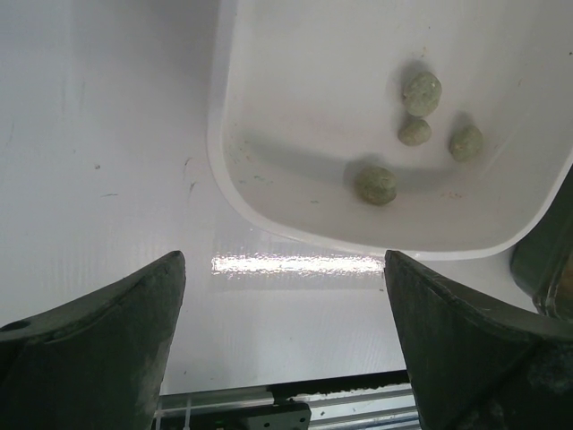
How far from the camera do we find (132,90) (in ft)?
0.768

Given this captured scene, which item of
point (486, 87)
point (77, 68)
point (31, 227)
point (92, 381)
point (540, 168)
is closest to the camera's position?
point (92, 381)

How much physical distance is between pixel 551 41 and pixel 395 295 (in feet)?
0.941

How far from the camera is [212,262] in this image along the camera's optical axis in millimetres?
294

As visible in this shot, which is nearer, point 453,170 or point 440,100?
point 440,100

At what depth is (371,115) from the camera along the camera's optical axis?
0.947 ft

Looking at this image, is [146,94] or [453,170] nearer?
[146,94]

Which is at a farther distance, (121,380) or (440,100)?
(440,100)

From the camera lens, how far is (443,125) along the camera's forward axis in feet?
1.023

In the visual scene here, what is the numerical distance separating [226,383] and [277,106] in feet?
0.876

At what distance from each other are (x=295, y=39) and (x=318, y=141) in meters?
0.077

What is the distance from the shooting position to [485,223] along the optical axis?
0.297 metres

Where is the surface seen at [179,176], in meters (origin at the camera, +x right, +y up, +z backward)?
(-0.083, 0.030, -0.262)

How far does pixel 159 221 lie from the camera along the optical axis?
27.0 centimetres

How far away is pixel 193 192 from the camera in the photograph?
26.9 centimetres

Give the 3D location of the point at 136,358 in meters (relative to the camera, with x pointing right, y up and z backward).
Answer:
(-0.045, -0.042, -0.101)

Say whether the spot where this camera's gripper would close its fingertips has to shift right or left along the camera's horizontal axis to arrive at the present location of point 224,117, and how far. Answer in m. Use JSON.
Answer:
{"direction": "left", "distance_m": 0.032}

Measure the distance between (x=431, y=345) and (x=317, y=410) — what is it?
1.134ft

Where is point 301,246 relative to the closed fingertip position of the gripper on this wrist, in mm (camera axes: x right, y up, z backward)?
(13, -9, -165)

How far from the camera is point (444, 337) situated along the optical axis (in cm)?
9.2

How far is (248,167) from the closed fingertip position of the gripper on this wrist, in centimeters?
12.9

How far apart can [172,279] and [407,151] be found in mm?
247

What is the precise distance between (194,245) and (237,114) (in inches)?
4.34

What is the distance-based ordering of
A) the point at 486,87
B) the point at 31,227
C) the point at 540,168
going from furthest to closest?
the point at 486,87 → the point at 540,168 → the point at 31,227

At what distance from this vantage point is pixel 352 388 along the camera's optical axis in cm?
39.8

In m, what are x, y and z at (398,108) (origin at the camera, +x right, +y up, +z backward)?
(0.093, 0.090, -0.294)

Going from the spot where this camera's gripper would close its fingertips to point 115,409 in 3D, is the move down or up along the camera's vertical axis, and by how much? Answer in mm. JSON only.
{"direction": "down", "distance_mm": 32}
